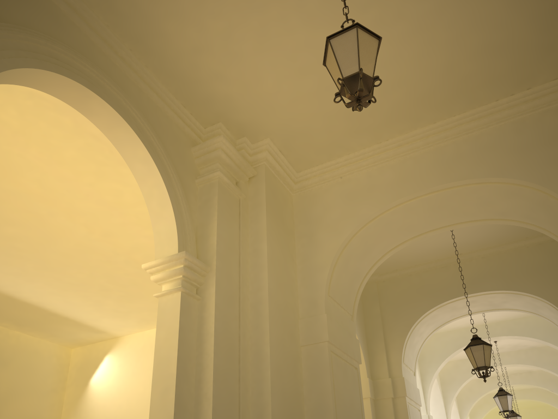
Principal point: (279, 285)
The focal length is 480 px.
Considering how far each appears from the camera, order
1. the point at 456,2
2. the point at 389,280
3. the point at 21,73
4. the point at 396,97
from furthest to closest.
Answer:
1. the point at 389,280
2. the point at 396,97
3. the point at 456,2
4. the point at 21,73

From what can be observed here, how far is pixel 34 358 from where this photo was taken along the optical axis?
15.2 meters

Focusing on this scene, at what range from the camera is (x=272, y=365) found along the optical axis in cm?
620

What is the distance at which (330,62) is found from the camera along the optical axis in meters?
3.83

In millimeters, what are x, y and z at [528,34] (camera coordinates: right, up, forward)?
(3096, 3121, 5926)

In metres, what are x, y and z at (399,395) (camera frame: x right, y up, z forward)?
(2.68, -2.45, 10.65)

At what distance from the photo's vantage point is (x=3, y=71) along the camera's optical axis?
4.23 metres

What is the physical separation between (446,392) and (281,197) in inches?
552

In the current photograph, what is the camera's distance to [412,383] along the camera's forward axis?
11571 mm

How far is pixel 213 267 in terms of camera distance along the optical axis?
618cm

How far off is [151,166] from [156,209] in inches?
21.4

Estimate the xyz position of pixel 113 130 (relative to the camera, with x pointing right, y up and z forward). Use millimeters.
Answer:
(-1987, 1861, 5734)

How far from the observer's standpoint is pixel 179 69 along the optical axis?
245 inches

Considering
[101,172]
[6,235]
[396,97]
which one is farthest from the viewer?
[6,235]

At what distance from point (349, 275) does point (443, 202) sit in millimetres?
1881

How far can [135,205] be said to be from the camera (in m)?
9.09

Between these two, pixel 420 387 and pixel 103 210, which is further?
pixel 420 387

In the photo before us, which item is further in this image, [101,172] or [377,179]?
[101,172]

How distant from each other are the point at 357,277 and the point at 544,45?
418cm

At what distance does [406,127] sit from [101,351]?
1243 cm

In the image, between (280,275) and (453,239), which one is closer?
(280,275)

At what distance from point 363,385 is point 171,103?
7130mm

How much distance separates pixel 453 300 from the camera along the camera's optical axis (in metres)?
11.0
